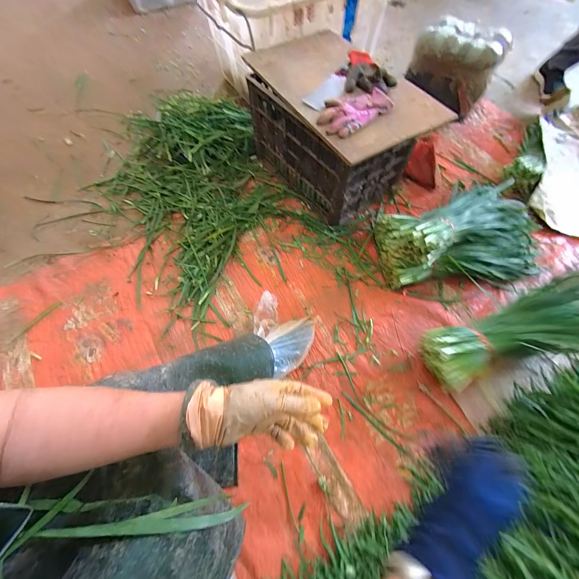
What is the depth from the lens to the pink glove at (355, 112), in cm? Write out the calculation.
Edge pixels: (325, 130), (387, 95)
Physical size across the line of sight ≈ 18.3 cm
Size in pixels = √((387 − 325)² + (130 − 95)²) = 71 px
Focal length ≈ 260 px
Distance = focal length × physical size / size in pixels = 260 × 18.3 / 71 = 67.0 cm
